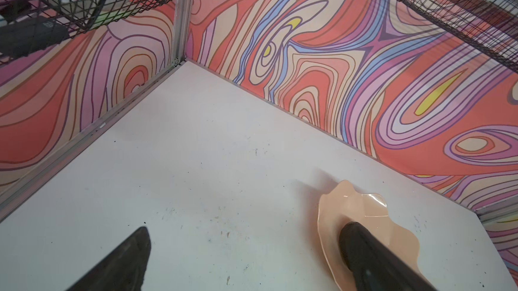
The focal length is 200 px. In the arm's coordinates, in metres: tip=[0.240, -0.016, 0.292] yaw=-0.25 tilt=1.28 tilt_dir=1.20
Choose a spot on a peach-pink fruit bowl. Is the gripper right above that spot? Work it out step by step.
Peach-pink fruit bowl: at (330, 213)
Going straight down, the gripper lands: below the picture
Error right in the picture ≈ 0.305 m
Error up in the picture ≈ 0.154 m
Picture right, in the arm's axes = (cos(yaw), sin(yaw)) = (cos(-0.25), sin(-0.25)) = (0.969, -0.247)
Picture up, in the arm's axes = (-sin(yaw), cos(yaw)) = (0.247, 0.969)
Move = error right × picture right + error up × picture up = 0.305 × (0.969, -0.247) + 0.154 × (0.247, 0.969) = (0.334, 0.074) m
New position = tip + move = (0.240, -0.016) + (0.334, 0.074) = (0.574, 0.058) m
Length of the move = √(0.334² + 0.074²) = 0.342 m
Lined up (within 0.02 m)? 0.342 ≥ 0.02, so no
